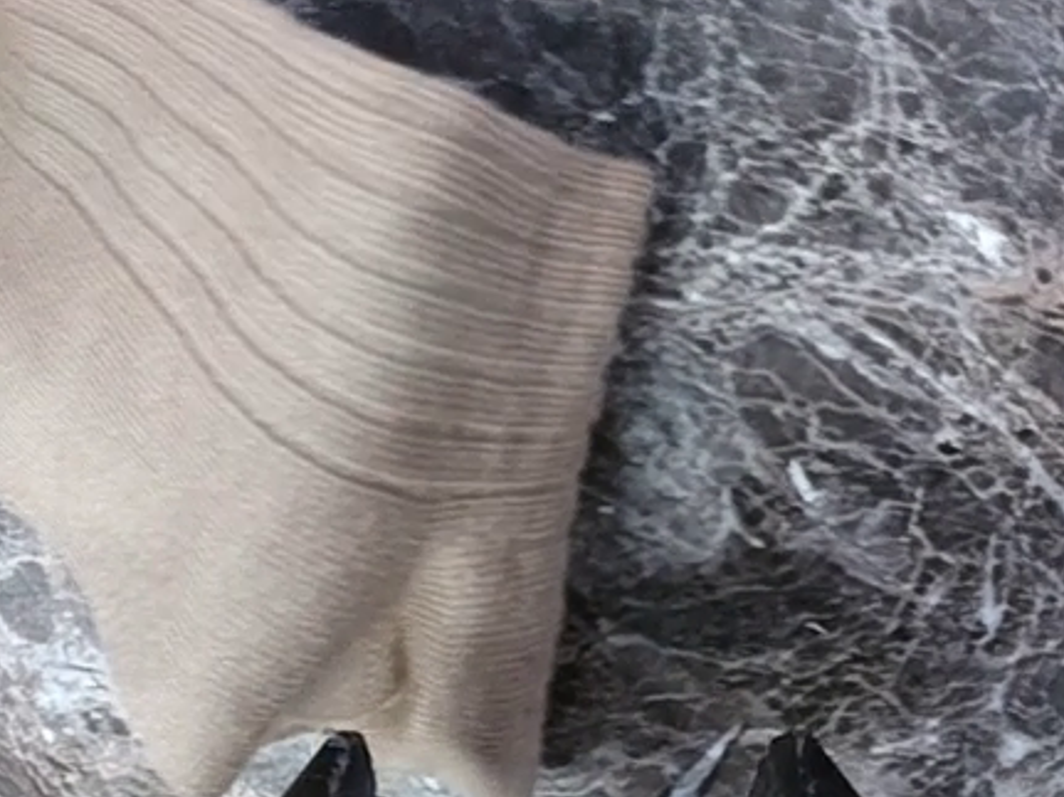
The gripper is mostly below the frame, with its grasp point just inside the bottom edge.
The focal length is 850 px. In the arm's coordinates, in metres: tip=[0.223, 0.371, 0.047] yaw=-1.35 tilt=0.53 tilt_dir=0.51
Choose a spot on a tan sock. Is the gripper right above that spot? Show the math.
Tan sock: pixel (255, 307)
Spot straight below the gripper: (616, 680)
Offset right in the image ≈ -0.035 m
Offset up in the image ≈ 0.049 m
Image right, in the arm's axes = (cos(yaw), sin(yaw)) = (cos(-1.35), sin(-1.35)) = (0.219, -0.976)
Image up, in the arm's axes = (-sin(yaw), cos(yaw)) = (0.976, 0.219)
Move = offset right * image right + offset up * image up = -0.035 * (0.219, -0.976) + 0.049 * (0.976, 0.219) = (0.040, 0.045) m
Goal = tip + move = (0.223, 0.371) + (0.040, 0.045) = (0.263, 0.416) m
Distance to move = sqrt(0.040^2 + 0.045^2) = 0.060 m
Lined up (within 0.02 m)? 0.060 >= 0.02, so no
